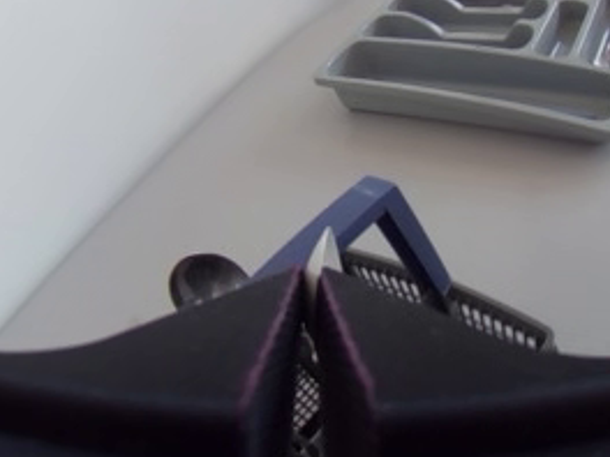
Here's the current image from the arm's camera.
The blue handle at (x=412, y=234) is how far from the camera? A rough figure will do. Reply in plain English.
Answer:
About 0.23 meters.
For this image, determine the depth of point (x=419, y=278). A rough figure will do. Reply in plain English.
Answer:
Maybe 0.26 meters.
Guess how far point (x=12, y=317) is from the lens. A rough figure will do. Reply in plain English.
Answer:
Roughly 0.63 meters.
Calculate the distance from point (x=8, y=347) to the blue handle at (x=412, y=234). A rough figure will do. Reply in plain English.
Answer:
Estimated: 0.58 meters.
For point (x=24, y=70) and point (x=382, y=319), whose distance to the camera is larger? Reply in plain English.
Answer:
Farther: point (x=24, y=70)
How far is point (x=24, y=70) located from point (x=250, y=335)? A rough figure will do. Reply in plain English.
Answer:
They're about 0.65 meters apart.
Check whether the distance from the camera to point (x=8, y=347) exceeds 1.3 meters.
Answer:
Nope.
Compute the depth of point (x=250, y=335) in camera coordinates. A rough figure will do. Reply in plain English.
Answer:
Approximately 0.07 meters.
